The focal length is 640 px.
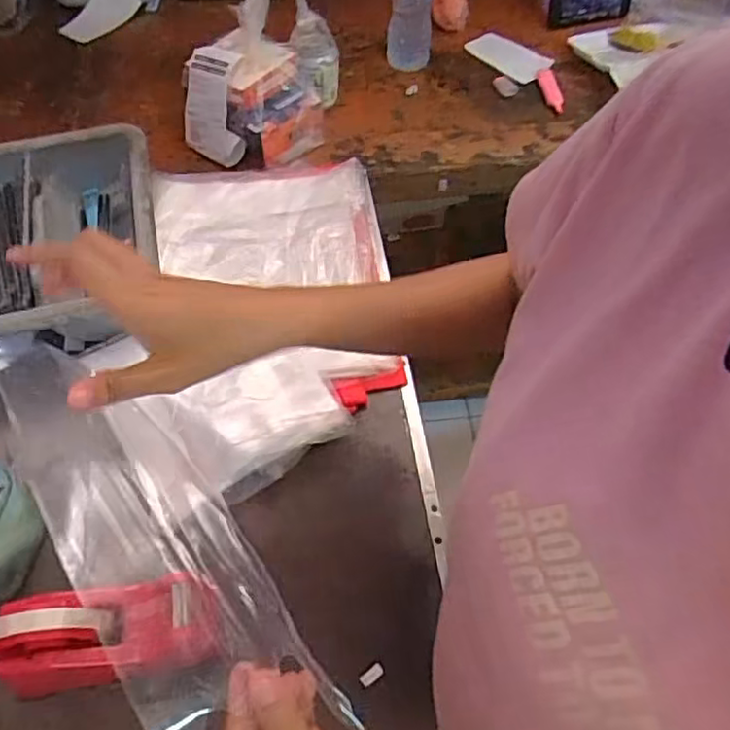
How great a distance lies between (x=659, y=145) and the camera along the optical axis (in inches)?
9.71

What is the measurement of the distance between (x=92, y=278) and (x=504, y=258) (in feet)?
0.898

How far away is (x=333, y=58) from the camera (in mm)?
871

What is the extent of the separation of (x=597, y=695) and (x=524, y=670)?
3.9cm

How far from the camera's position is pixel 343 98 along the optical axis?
36.93 inches

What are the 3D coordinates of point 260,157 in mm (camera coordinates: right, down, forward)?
(-143, -286, 854)

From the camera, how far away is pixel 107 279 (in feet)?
1.052

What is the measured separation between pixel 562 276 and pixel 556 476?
0.088 metres

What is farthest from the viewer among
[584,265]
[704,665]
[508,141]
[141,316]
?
[508,141]

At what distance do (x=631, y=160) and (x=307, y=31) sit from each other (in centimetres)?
73.4

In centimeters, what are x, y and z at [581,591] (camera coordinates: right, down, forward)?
(8.2, 8.5, 26.1)

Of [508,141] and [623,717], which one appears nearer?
[623,717]

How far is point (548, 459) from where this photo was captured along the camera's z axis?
281 millimetres

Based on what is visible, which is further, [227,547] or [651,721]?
[227,547]

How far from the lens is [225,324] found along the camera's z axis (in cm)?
33.0

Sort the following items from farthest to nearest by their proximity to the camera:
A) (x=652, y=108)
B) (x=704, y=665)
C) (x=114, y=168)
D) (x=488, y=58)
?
(x=488, y=58), (x=114, y=168), (x=652, y=108), (x=704, y=665)

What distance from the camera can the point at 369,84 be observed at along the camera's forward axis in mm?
965

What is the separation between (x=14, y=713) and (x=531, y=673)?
43.9 centimetres

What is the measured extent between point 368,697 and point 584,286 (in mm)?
399

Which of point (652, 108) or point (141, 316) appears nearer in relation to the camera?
point (652, 108)

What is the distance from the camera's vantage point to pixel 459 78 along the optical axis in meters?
0.987

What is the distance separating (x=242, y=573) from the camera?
0.344 meters

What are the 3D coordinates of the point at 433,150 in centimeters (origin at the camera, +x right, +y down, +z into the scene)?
(9.5, -30.5, 89.2)
